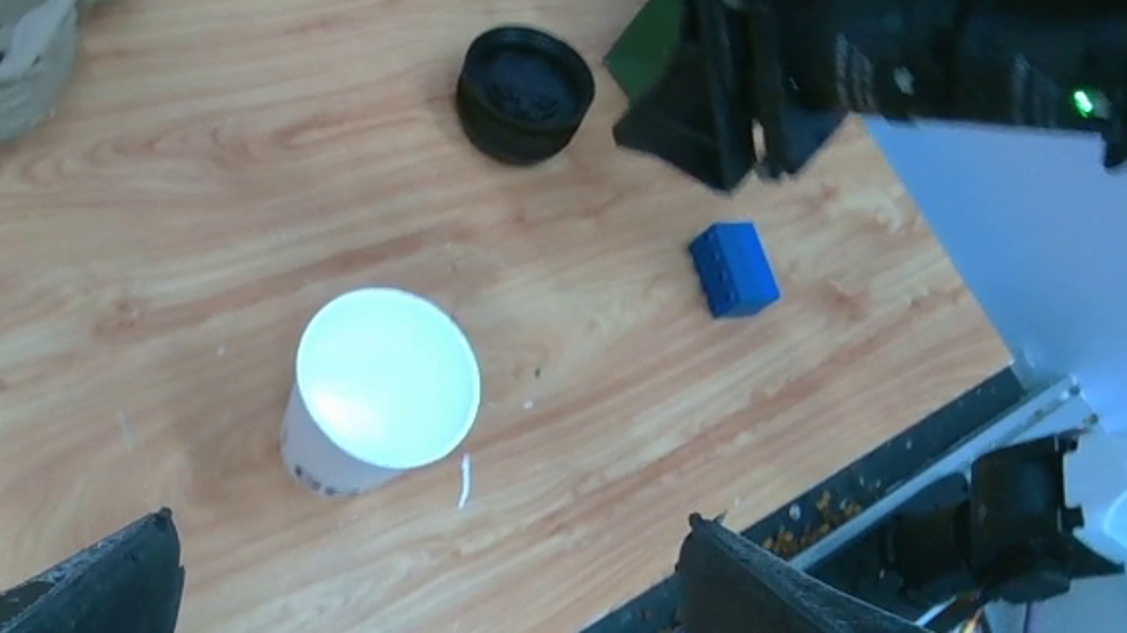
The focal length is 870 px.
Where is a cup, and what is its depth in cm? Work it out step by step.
Position in the image: (382, 406)
Edge pixels: (295, 379), (474, 415)
Size in the image = √((474 - 295)² + (415 - 379)²) = 183 px
Real size ≈ 8.4 cm
Distance = focal length · real size / size in the image = 870 · 8.4 / 183 = 39.9 cm
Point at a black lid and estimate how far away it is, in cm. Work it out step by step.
Position in the image: (524, 82)
Edge pixels: (463, 67), (578, 124)
Size in the image = √((578 - 463)² + (124 - 67)²) = 128 px
Real size ≈ 8.7 cm
Distance = focal length · real size / size in the image = 870 · 8.7 / 128 = 59.1 cm
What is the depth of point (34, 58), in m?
0.416
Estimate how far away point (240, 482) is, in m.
0.471
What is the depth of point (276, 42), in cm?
57.9
